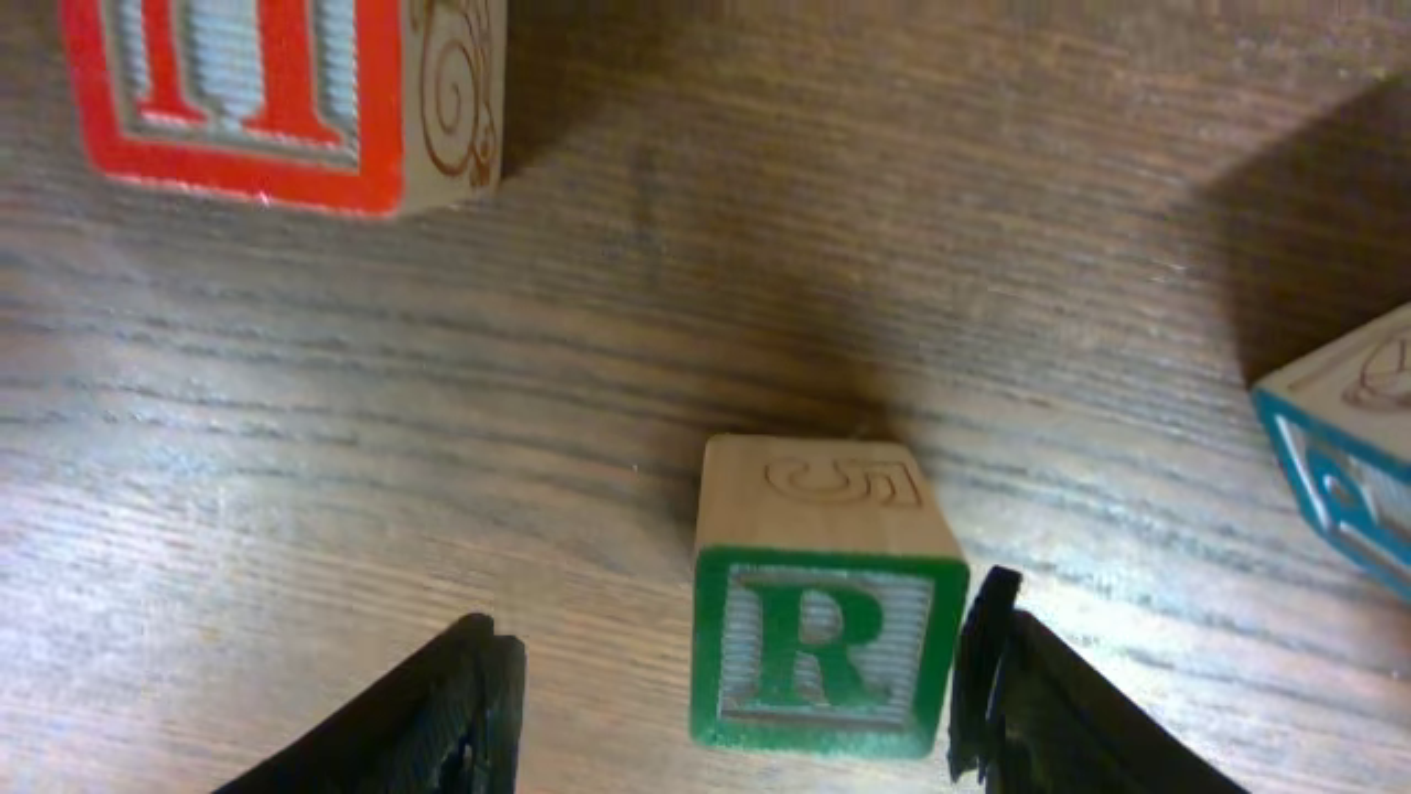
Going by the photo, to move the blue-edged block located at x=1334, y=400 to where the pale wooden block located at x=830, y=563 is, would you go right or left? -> Left.
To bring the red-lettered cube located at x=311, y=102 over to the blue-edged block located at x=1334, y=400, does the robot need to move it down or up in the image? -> Down.
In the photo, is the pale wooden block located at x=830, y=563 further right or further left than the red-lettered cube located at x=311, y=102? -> Right.
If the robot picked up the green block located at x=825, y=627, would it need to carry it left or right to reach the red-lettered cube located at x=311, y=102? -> Left.
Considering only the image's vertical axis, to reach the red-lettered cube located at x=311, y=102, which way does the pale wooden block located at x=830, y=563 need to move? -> Up.
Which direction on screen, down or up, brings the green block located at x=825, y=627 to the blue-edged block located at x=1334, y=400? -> Up.
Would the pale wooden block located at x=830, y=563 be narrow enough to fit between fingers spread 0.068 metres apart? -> Yes.
